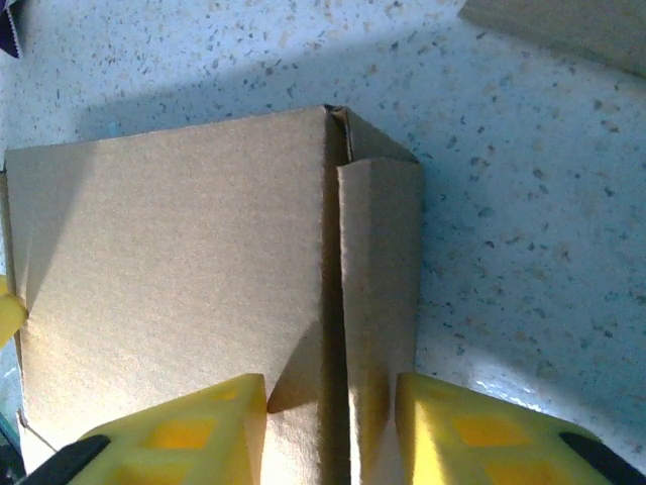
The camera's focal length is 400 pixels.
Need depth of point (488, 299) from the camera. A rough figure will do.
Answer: 10 cm
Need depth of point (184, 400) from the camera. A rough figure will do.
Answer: 8 cm
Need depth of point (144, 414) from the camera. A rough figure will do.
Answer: 7 cm
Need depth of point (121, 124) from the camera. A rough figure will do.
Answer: 20 cm
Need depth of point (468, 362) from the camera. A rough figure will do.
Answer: 11 cm
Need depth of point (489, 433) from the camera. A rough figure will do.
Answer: 7 cm
